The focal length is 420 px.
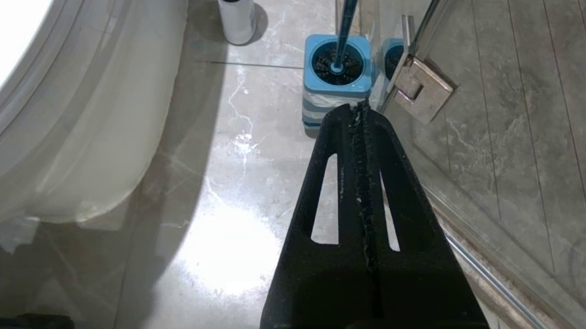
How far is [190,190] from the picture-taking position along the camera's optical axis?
736mm

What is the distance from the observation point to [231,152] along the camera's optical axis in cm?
75.7

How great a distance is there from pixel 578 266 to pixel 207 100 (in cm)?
68.3

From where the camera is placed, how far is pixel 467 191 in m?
0.683

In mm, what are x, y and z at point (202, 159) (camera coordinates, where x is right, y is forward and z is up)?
(-156, 752, 10)

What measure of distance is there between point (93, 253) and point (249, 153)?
299mm

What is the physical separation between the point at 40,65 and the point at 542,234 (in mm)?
708

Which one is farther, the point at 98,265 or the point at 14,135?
the point at 98,265

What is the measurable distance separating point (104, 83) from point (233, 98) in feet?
0.967

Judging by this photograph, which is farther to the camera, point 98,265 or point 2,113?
point 98,265

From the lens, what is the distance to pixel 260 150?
75.8 cm

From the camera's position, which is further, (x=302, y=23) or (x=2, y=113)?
(x=302, y=23)

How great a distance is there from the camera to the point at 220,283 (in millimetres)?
690

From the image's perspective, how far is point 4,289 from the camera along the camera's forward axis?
69.7cm

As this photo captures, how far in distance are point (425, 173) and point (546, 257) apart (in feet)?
0.780

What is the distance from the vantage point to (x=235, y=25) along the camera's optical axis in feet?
2.537

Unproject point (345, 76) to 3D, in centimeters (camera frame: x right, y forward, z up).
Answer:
(8.1, 62.6, 13.3)

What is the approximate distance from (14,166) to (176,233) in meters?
0.359

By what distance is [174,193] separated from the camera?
73.5 cm

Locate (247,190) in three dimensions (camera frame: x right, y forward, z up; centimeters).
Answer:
(-7.5, 73.6, -4.3)

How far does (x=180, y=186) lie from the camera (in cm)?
73.8
